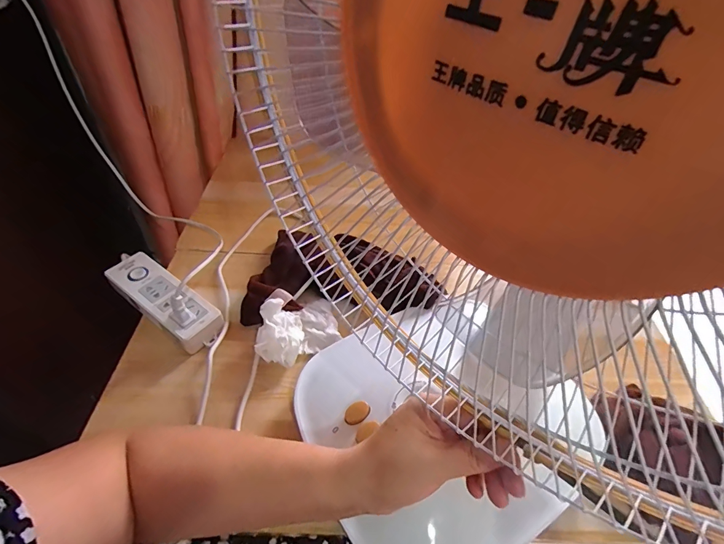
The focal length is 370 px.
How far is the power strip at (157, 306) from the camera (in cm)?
47.7
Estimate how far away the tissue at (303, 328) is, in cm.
45.9
